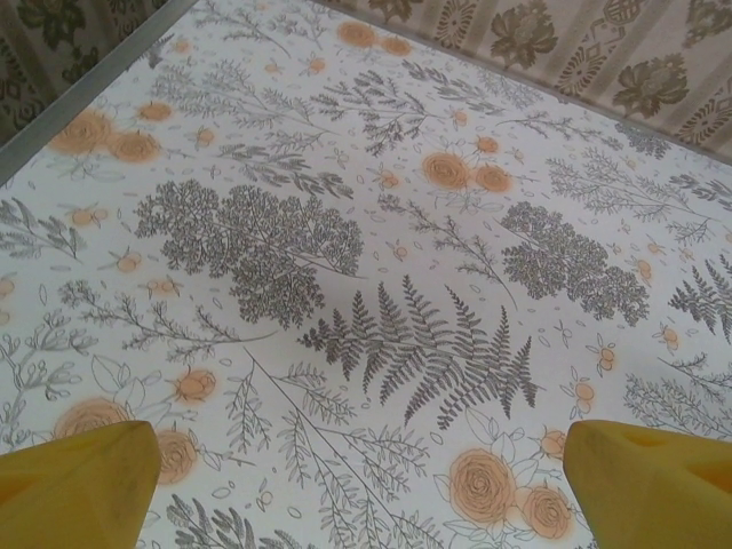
Camera-to-spot at column 53, row 270 range (inches)?
Answer: 10.7 in
Of the spot at column 520, row 69 and the spot at column 170, row 403, which has the smaller depth?
Answer: the spot at column 170, row 403
Check whether the distance from the camera to the spot at column 643, row 57 exceeds 10 in.
Answer: yep
Which one's nearer, the spot at column 503, row 389 or the spot at column 285, row 524?
Answer: the spot at column 285, row 524
